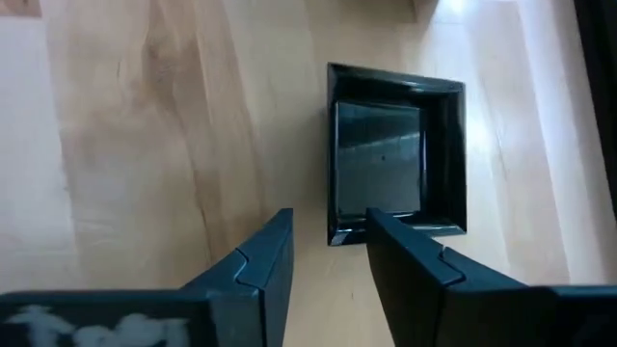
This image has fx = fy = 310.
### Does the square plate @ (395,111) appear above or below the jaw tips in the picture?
Above.

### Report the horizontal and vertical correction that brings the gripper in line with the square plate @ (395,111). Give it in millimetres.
Right: 26 millimeters, up: 33 millimeters.

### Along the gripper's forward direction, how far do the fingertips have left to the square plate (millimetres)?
Around 35 millimeters.

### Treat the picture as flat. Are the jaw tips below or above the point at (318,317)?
Above.

